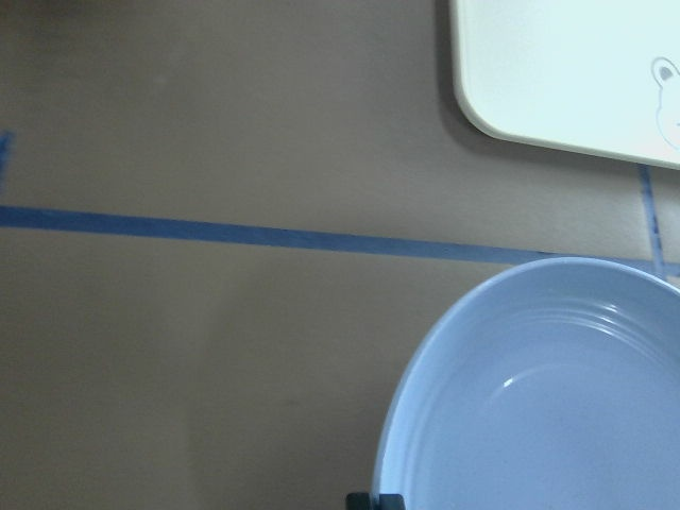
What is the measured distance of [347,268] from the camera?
0.871 feet

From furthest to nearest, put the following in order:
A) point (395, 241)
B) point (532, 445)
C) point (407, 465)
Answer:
point (395, 241)
point (532, 445)
point (407, 465)

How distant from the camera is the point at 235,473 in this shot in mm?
224

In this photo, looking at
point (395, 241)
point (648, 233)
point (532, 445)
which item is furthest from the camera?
point (648, 233)

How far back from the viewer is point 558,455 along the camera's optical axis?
20.6cm

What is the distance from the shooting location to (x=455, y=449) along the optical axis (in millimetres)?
196

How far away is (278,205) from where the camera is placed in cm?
26.1

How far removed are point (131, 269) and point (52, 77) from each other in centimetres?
10.3

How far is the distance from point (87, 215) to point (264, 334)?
99 mm

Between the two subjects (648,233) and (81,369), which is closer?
(81,369)

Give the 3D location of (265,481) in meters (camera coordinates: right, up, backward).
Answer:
(-0.035, -0.103, -0.227)

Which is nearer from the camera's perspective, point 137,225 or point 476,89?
point 137,225

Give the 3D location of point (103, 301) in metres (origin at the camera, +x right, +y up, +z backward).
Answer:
(-0.107, -0.020, -0.224)

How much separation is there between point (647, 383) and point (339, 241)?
0.519ft

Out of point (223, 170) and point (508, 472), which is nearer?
point (508, 472)

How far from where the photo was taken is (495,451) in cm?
20.0

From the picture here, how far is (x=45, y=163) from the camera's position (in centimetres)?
23.0

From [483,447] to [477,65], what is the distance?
0.788 feet

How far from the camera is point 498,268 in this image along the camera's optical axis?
296 millimetres

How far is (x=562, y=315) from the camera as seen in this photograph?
0.211 m

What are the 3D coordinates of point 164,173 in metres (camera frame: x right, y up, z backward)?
(-0.088, 0.042, -0.246)

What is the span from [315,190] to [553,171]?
0.167 meters

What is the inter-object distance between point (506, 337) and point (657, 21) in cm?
35.2
